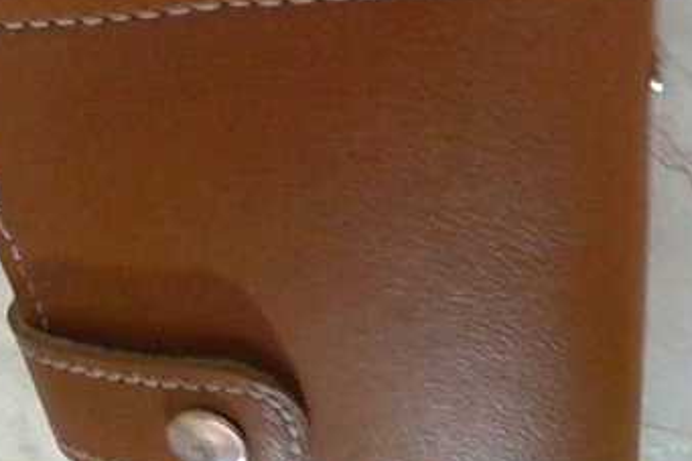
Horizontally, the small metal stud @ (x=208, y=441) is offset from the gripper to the left.
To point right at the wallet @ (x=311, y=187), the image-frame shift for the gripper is up.
